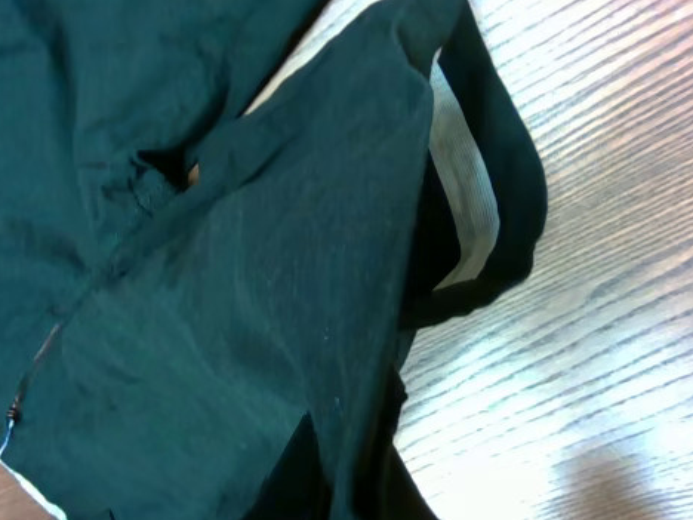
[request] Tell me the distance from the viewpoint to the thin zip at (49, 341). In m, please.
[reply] 0.358 metres.
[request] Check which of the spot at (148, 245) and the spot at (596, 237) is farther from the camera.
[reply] The spot at (148, 245).
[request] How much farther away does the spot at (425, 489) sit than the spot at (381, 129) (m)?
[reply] 0.077 metres.
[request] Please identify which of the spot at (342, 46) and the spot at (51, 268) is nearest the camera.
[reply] The spot at (342, 46).
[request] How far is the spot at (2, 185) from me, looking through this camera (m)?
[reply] 0.341 metres.
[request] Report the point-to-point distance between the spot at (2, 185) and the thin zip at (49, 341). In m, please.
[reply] 0.119 metres.
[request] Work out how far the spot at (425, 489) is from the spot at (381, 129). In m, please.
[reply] 0.226 metres.
